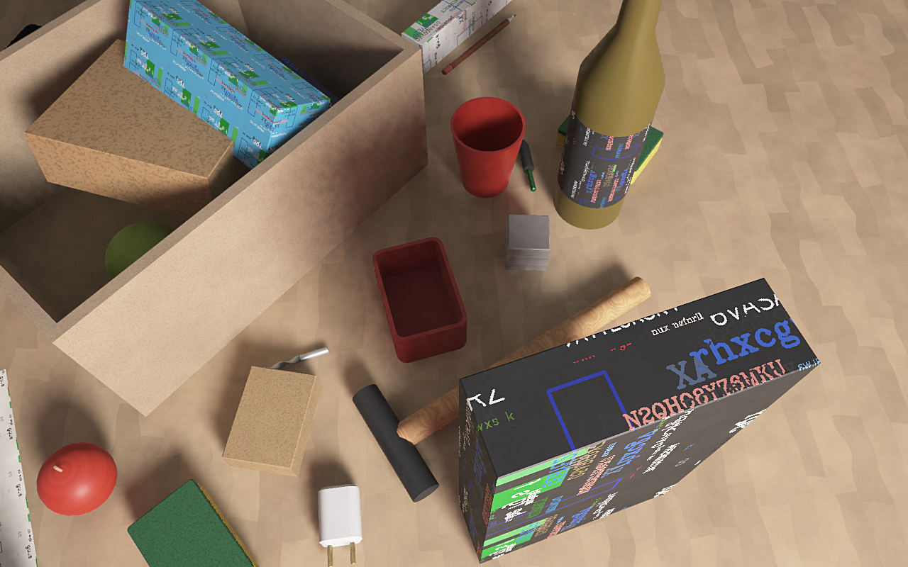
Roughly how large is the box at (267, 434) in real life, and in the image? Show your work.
True size ≈ 9.1 cm
Edge pixels: (258, 470), (285, 371)
Apparent size = sqrt((285 - 258)^2 + (470 - 371)^2) = 103 px
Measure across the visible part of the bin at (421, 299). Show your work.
True size ≈ 11.5 cm
Edge pixels: (406, 243), (437, 354)
Apparent size = sqrt((437 - 406)^2 + (354 - 243)^2) = 115 px
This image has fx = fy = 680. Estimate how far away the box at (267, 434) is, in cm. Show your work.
Depth = focal length * true size / apparent size = 680 * 9.1 / 103 = 60.1 cm
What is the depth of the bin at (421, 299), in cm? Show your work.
Depth = focal length * true size / apparent size = 680 * 11.5 / 115 = 68.0 cm
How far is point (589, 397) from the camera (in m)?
0.334
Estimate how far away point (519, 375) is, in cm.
34.0
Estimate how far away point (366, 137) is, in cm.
65.8
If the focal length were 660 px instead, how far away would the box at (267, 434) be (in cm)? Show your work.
Depth = focal length * true size / apparent size = 660 * 9.1 / 103 = 58.3 cm
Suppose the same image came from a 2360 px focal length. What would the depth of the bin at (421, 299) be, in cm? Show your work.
Depth = focal length * true size / apparent size = 2360 * 11.5 / 115 = 236.0 cm
